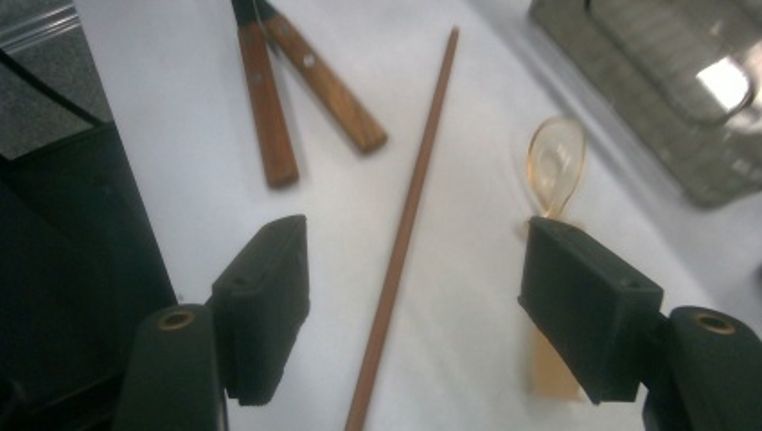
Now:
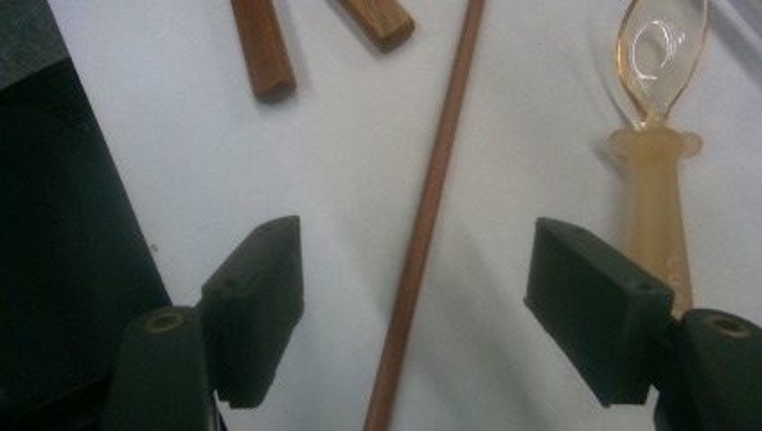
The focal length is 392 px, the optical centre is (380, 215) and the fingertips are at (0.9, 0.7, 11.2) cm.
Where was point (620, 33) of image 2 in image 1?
[530, 151]
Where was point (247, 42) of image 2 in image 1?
[264, 145]
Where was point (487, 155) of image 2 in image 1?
[439, 233]
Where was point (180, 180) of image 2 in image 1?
[205, 245]
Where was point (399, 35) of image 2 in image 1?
[376, 144]
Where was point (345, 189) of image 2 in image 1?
[333, 255]
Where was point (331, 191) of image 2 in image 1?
[322, 256]
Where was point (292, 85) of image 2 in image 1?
[296, 177]
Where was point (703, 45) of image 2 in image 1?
[583, 163]
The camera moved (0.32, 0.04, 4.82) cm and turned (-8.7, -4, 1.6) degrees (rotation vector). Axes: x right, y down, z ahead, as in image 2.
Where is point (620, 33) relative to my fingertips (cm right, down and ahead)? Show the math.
Match in image 1: (530, 151)
Lens distortion: small
With the camera's turn undone = (530, 151) rotated by (8.7, 4, -1.6) degrees = (566, 80)
Disparity in x = 566 - 620 = -54 px
Pixels from centre = 566 - 380 = 186 px
Depth = (focal length * move right - pixels from centre * move ahead) / disparity = (392 * 0.32 - 186 * 4.82) / (-54) = (125.44 - 896.52) / (-54) = -771.08 / (-54) = 14.3 cm
Right of the camera ~ 8.9 cm
Down from the camera ~ -6.7 cm
Offset = (right, down, depth) - fingertips = (8.9, -6.7, 14.3) - (0.9, 0.7, 11.2) = (8.0, -7.4, 3.1) cm
If I closed now, would that point be between the fingertips? no
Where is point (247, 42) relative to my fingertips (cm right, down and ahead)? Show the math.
Match in image 1: (264, 145)
Lens distortion: small
With the camera's turn undone = (264, 145) rotated by (8.7, 4, -1.6) degrees = (287, 86)
Disparity in y = 86 - 42 = 44 px
Pixels from centre = 86 - 215 = -129 px
Depth = (focal length * move down - pixels from centre * move ahead) / disparity = (392 * 0.04 - (-129) * 4.82) / 44 = (15.68 - (-621.78)) / 44 = 637.46 / 44 = 14.5 cm
Right of the camera = (x - centre x) * depth / focal length = (247 - 380) * 14.5 / 392 = -4.9 cm
Down from the camera = (y - centre y) * depth / focal length = (42 - 215) * 14.5 / 392 = -6.4 cm
Offset = (right, down, depth) - fingertips = (-4.9, -6.4, 14.5) - (0.9, 0.7, 11.2) = (-5.8, -7.1, 3.3) cm
If I closed now, would that point be between the fingertips? no
